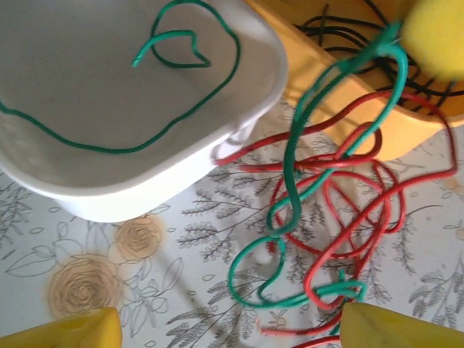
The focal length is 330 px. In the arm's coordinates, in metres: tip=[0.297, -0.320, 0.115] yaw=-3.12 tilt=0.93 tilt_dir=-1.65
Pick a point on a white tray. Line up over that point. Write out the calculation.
White tray: pixel (121, 197)
Where the gripper would land: (206, 345)
Offset right in the picture ≈ -0.043 m
Offset up in the picture ≈ 0.055 m
Picture right, in the arm's axes = (cos(yaw), sin(yaw)) = (cos(-3.12), sin(-3.12)) = (-1.000, -0.022)
Picture up, in the arm's axes = (-sin(yaw), cos(yaw)) = (0.022, -1.000)
Move = offset right × picture right + offset up × picture up = -0.043 × (-1.000, -0.022) + 0.055 × (0.022, -1.000) = (0.044, -0.054) m
New position = tip + move = (0.297, -0.320) + (0.044, -0.054) = (0.341, -0.374) m
Length of the move = √(0.044² + (-0.054)²) = 0.070 m
Lined up before moving (within 0.02 m)? 0.070 ≥ 0.02, so no
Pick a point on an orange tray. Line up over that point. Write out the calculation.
Orange tray: pixel (299, 46)
Where the gripper would land: (206, 345)
Offset right in the picture ≈ 0.049 m
Offset up in the picture ≈ 0.162 m
Picture right, in the arm's axes = (cos(yaw), sin(yaw)) = (cos(-3.12), sin(-3.12)) = (-1.000, -0.022)
Picture up, in the arm's axes = (-sin(yaw), cos(yaw)) = (0.022, -1.000)
Move = offset right × picture right + offset up × picture up = 0.049 × (-1.000, -0.022) + 0.162 × (0.022, -1.000) = (-0.045, -0.163) m
New position = tip + move = (0.297, -0.320) + (-0.045, -0.163) = (0.252, -0.483) m
Length of the move = √((-0.045)² + (-0.163)²) = 0.169 m
Lined up before moving (within 0.02 m)? 0.169 ≥ 0.02, so no
